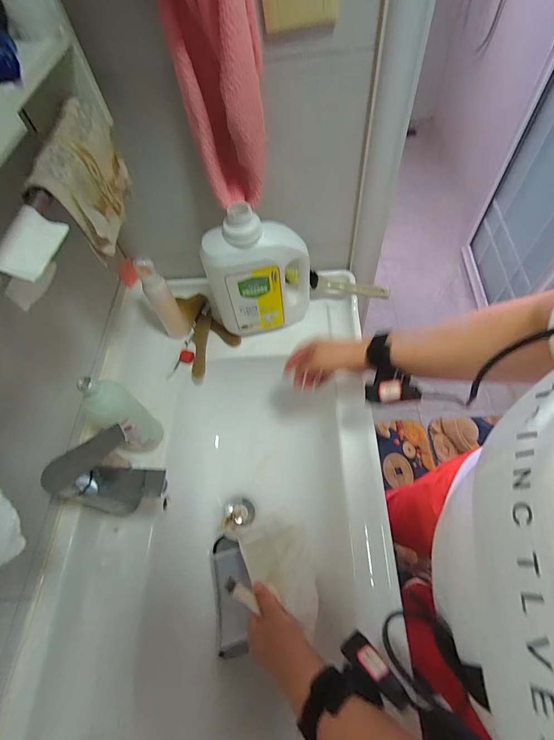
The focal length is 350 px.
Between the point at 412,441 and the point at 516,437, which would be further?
the point at 412,441

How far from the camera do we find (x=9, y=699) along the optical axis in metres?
0.390

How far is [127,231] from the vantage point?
0.666m

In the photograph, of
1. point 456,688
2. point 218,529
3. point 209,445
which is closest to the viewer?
point 456,688

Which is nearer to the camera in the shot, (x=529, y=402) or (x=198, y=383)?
(x=529, y=402)

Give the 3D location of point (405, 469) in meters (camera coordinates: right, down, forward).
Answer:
(0.469, 0.363, 1.267)

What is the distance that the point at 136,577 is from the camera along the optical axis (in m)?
0.523

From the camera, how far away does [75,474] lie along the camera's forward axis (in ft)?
1.395

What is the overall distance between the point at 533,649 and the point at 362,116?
0.649 meters

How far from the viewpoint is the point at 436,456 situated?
51.62 inches

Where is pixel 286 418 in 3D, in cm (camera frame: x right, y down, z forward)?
(1.9, 10.2, 72.8)

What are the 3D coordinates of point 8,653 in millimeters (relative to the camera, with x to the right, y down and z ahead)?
(-313, 330, 404)

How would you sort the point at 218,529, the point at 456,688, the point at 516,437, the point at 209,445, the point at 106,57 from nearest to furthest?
the point at 516,437 < the point at 456,688 < the point at 106,57 < the point at 218,529 < the point at 209,445

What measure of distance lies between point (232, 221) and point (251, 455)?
1.456 ft

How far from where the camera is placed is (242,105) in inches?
17.20

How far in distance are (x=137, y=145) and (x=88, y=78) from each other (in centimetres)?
13.1

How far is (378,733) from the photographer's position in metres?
0.286

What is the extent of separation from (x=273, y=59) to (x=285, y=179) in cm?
18.2

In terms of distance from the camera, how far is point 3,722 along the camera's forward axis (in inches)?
14.84

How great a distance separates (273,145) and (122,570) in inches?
27.75

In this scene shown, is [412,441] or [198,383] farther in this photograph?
[412,441]

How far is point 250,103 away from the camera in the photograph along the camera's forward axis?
0.443 m

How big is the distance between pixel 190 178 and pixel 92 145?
21.8 cm
